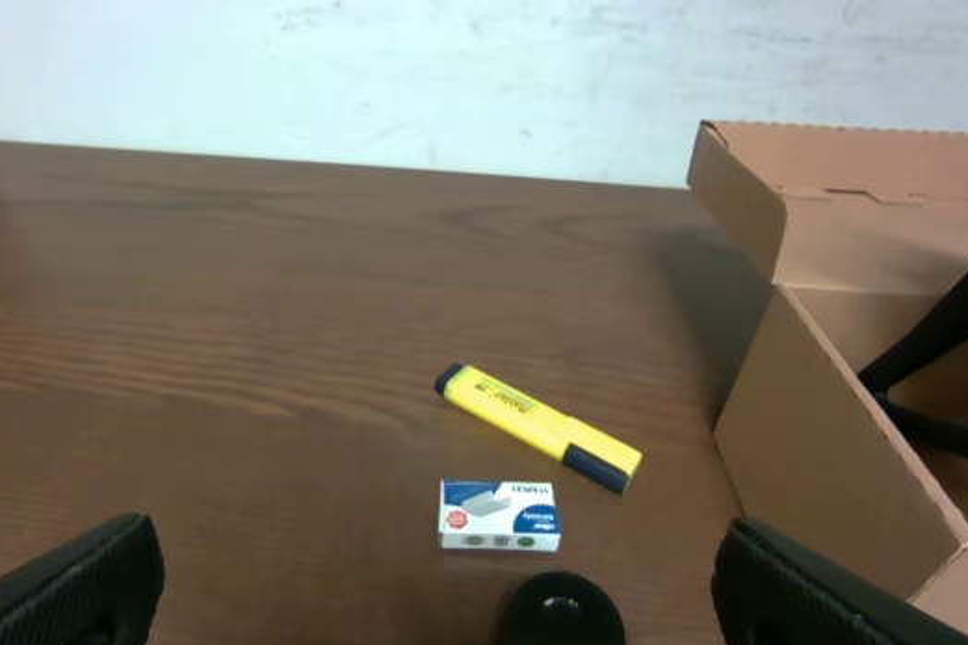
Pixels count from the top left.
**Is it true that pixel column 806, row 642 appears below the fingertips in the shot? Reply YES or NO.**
YES

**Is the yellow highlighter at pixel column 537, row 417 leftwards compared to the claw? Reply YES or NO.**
NO

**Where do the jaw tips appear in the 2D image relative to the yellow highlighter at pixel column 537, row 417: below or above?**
below

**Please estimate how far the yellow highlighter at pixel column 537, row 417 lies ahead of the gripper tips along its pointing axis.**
about 7.7 in

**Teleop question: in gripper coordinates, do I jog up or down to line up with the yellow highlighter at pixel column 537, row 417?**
down

